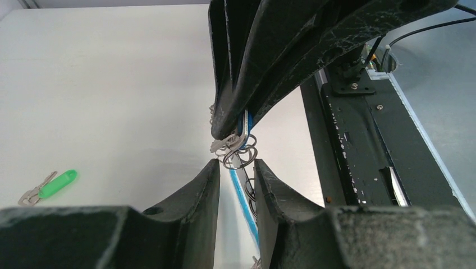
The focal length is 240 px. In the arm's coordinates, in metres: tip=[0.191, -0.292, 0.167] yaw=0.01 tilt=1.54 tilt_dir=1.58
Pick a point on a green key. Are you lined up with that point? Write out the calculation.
Green key: pixel (58, 183)
Where the gripper would land, going straight down: (244, 237)
Error right in the image ≈ -0.243 m
Error up in the image ≈ 0.068 m
Image right, in the arm's axes = (cos(yaw), sin(yaw)) = (cos(0.01), sin(0.01)) = (1.000, 0.010)
Image up, in the arm's axes = (-sin(yaw), cos(yaw)) = (-0.010, 1.000)
Move = error right × image right + error up × image up = -0.243 × (1.000, 0.010) + 0.068 × (-0.010, 1.000) = (-0.244, 0.066) m
Target = tip + move = (0.191, -0.292) + (-0.244, 0.066) = (-0.053, -0.226) m
Distance to move = √((-0.244)² + 0.066²) = 0.253 m
Lined up (within 0.02 m)? 0.253 ≥ 0.02, so no
